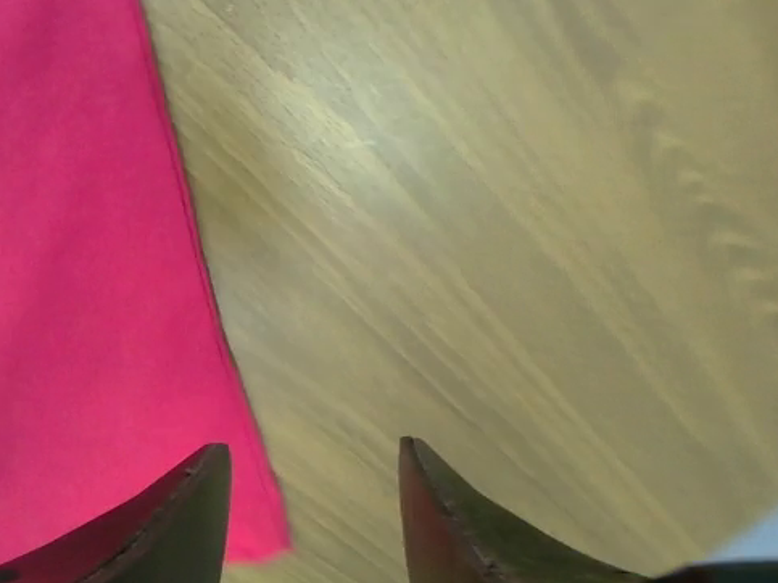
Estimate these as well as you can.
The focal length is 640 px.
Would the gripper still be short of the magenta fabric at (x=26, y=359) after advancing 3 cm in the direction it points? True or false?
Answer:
True
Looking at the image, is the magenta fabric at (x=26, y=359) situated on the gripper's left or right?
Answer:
left
